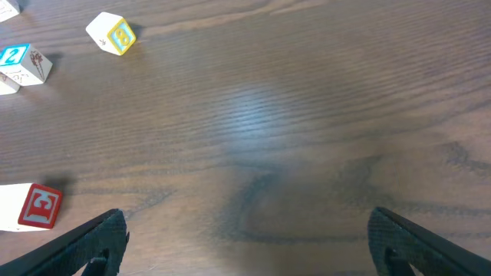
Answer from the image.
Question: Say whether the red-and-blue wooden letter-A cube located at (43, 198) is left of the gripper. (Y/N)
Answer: Y

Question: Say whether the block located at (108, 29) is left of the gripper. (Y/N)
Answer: Y

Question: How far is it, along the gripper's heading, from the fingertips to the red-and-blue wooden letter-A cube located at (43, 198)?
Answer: 7.9 cm

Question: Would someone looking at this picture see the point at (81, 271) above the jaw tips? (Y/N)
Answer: N

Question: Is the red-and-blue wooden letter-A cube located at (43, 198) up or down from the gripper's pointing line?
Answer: down

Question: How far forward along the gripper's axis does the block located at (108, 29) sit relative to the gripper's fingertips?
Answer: 20.1 cm

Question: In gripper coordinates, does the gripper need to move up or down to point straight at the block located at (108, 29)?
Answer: up

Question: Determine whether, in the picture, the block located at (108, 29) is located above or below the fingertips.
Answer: above

